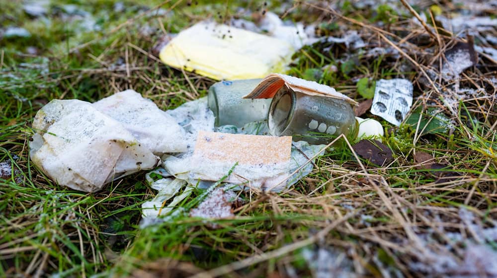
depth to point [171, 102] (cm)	62
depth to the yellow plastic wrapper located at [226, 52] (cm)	67
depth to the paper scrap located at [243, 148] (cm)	47
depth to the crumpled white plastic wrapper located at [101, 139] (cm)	43
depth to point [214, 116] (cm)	55
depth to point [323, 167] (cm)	46
